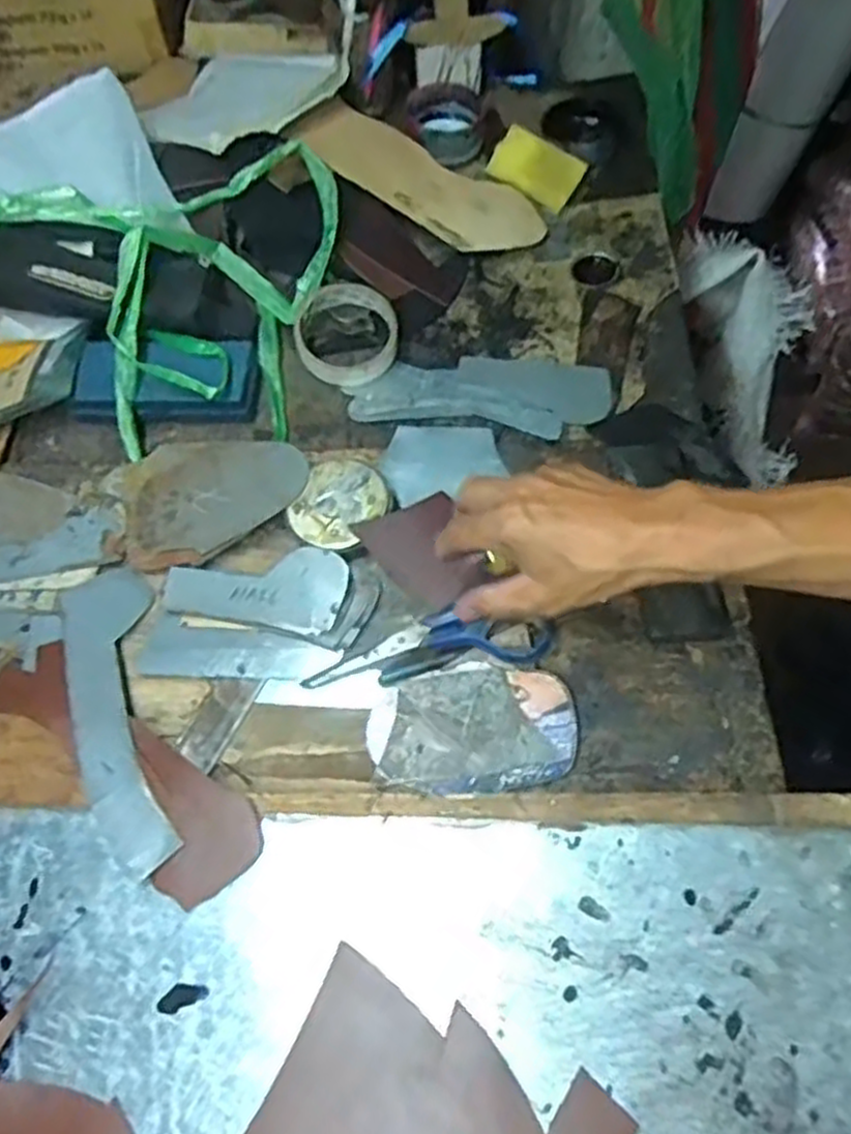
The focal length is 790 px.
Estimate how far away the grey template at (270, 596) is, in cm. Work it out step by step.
Edge pixels: (171, 569), (345, 597)
True span ≈ 12.6 cm
Span in pixels = √((345 − 171)² + (597 − 569)²) = 176 px
Distance = focal length × true span / span in pixels = 790 × 12.6 / 176 = 56.6 cm
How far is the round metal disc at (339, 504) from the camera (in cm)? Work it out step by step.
Edge pixels: (372, 466), (303, 542)
True span ≈ 7.5 cm
Span in pixels = √((372 − 303)² + (542 − 466)²) = 103 px
Distance = focal length × true span / span in pixels = 790 × 7.5 / 103 = 57.5 cm
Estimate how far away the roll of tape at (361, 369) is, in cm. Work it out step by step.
Edge pixels: (345, 282), (345, 391)
True span ≈ 9.2 cm
Span in pixels = 391 − 282 = 109 px
Distance = focal length × true span / span in pixels = 790 × 9.2 / 109 = 66.7 cm
